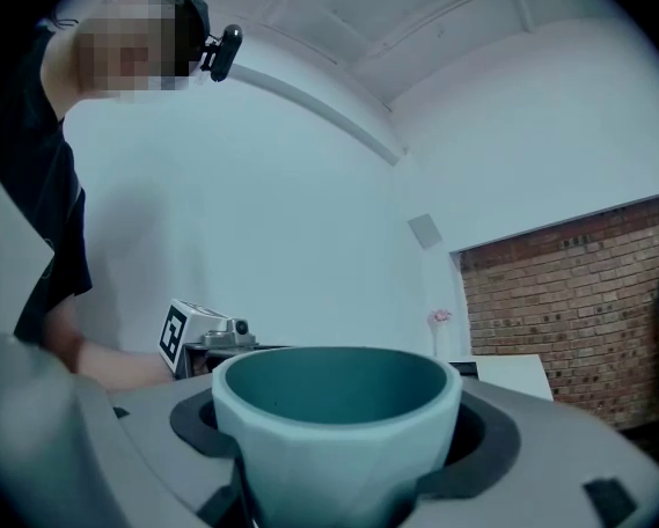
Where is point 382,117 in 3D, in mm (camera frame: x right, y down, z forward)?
(397, -1150, 1119)

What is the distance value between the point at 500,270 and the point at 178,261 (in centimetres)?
141.3

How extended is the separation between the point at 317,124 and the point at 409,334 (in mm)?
1116

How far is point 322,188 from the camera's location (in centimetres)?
65.2

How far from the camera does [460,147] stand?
0.868 metres

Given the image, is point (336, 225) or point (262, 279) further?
point (336, 225)

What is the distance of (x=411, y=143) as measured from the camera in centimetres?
107.0

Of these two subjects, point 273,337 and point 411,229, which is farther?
point 411,229

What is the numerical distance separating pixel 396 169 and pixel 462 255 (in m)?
0.717

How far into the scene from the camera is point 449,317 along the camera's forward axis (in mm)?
828

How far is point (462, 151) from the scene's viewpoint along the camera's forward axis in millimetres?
859

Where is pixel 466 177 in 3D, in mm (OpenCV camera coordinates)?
(832, -550, 854)

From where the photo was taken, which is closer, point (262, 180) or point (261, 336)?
point (261, 336)

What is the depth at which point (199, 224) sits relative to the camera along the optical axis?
15.00 inches

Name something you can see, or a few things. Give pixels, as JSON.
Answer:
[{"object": "cup", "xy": [331, 433]}]

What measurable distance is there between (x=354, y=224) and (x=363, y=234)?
0.056 meters

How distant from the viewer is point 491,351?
73.5 cm

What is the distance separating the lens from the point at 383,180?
94.9cm
